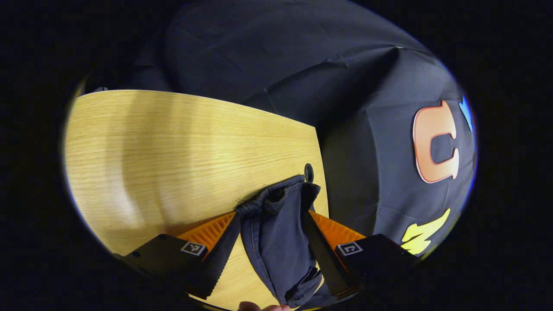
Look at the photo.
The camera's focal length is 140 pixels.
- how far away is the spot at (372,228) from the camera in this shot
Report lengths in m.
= 0.34
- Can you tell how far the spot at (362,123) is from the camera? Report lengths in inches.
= 13
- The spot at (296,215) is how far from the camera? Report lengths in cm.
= 22
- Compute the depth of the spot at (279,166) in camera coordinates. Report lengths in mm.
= 242
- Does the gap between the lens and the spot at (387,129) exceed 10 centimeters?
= yep
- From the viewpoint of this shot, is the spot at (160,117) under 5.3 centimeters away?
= nope
